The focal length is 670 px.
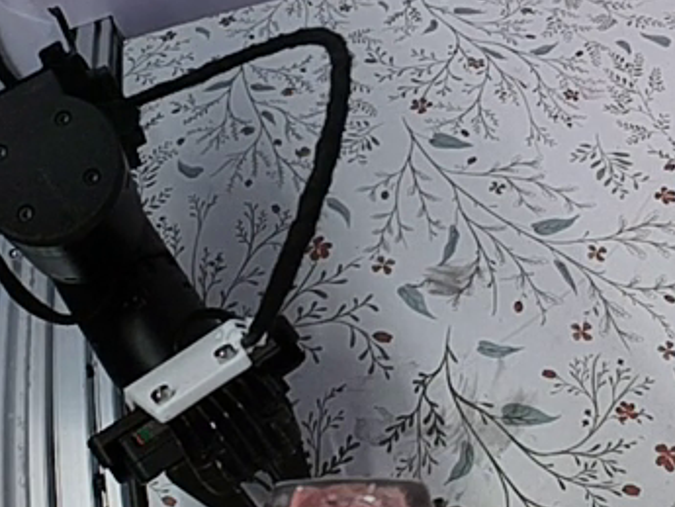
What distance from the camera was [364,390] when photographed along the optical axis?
374mm

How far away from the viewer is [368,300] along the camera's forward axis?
414mm

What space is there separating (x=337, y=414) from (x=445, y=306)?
9.5cm

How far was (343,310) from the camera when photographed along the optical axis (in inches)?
16.19

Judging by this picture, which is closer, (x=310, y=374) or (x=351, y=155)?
(x=310, y=374)

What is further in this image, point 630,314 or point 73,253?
point 630,314

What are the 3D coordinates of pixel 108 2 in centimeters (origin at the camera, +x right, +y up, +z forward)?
(-26.2, 28.0, 68.9)

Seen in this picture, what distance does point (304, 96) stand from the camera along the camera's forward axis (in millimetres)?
555

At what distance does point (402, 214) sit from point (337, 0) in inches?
12.20

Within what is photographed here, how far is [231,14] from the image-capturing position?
2.172ft

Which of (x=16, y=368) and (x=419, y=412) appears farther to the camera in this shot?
(x=16, y=368)

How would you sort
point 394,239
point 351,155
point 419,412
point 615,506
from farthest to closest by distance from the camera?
point 351,155
point 394,239
point 419,412
point 615,506

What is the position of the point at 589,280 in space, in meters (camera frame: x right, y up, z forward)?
(0.159, -0.019, 0.400)

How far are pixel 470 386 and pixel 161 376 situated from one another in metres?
0.196

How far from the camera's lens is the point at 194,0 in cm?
71.8

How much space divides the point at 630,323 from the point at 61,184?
323mm

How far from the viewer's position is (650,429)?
13.09 inches

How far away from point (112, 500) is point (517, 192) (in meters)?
0.330

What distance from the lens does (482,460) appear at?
33.8 cm

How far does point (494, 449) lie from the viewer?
341 mm

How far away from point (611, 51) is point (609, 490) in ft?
1.310

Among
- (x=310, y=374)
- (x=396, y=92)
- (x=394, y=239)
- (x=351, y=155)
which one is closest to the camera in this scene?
(x=310, y=374)

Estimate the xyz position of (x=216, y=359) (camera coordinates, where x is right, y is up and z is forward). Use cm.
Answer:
(-4.0, -3.5, 21.8)
